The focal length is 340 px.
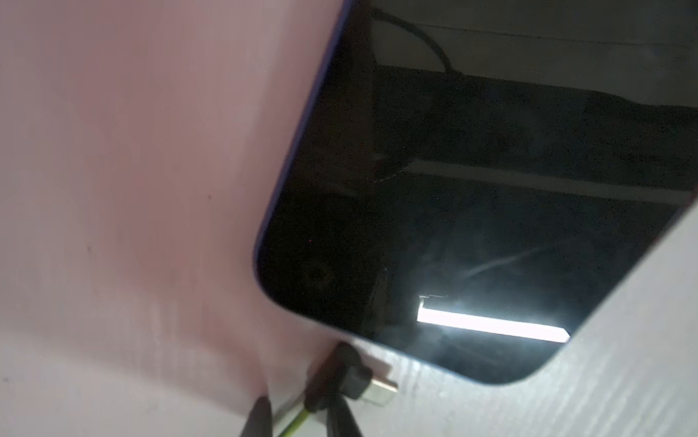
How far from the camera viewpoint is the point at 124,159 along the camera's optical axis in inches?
2.48

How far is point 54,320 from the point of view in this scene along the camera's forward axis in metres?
0.075

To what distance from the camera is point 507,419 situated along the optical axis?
0.100 m

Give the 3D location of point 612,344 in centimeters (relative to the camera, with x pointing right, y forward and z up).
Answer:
(6.2, 9.3, -2.9)

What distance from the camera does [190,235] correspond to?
0.070 metres

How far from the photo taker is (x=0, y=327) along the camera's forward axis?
7.4 cm

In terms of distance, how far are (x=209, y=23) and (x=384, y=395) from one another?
0.297 feet

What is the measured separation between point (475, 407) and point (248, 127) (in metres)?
0.090

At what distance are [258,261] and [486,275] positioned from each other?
4.6cm

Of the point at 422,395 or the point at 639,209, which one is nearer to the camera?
the point at 639,209

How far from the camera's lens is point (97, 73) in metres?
0.057

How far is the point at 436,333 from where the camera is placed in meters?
0.079

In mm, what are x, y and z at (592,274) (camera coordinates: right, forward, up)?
(47, 76, -11)

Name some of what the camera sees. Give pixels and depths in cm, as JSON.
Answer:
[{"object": "plug", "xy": [340, 375], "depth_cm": 8.6}, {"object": "blue-edged phone", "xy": [493, 165], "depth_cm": 6.5}, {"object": "tabletop", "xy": [18, 297], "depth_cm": 7.1}]

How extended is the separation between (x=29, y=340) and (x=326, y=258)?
0.082 meters

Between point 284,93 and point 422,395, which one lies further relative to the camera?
point 422,395

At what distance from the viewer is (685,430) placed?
0.107m
